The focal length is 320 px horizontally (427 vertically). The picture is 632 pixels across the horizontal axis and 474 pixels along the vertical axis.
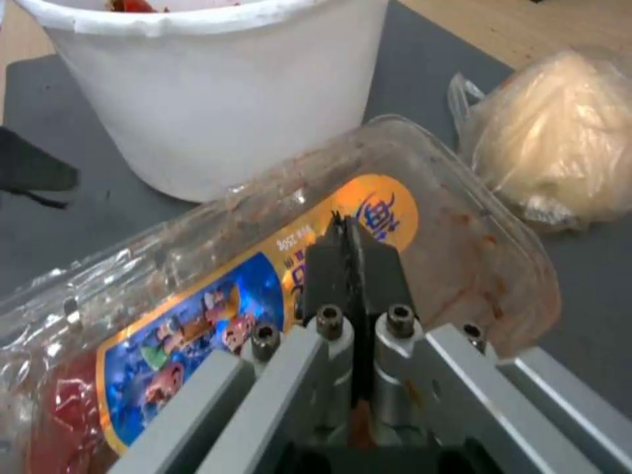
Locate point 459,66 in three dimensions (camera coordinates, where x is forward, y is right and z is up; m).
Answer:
(0.281, 0.127, 0.112)

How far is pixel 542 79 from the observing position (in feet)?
0.542

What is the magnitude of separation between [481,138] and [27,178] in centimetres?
23.1

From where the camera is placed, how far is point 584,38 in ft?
1.006

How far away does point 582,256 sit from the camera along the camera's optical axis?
0.546ft

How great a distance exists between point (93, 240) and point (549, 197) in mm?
255

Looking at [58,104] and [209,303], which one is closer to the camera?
[209,303]

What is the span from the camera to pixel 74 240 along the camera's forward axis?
18.5 cm

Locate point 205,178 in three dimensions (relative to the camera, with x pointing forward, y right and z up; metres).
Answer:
(0.186, -0.064, 0.025)

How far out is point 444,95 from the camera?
0.255m

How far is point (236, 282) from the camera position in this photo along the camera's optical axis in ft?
0.409

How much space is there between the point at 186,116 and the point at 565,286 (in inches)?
7.80

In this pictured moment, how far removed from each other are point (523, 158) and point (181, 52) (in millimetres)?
172

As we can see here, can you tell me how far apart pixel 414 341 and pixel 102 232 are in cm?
18.7

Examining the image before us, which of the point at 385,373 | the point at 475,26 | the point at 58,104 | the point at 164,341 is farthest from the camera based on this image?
the point at 475,26

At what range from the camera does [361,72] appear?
192mm

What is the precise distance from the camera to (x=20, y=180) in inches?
5.48

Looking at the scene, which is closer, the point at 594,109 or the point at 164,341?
the point at 164,341

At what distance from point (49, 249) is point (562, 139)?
0.923ft

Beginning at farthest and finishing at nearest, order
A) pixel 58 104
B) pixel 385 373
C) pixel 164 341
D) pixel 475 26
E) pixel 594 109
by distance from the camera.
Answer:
pixel 475 26 > pixel 58 104 > pixel 594 109 > pixel 164 341 > pixel 385 373

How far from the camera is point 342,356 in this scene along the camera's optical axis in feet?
0.276

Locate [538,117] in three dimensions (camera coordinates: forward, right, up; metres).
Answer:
(0.163, 0.114, 0.046)

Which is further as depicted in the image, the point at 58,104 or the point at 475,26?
the point at 475,26
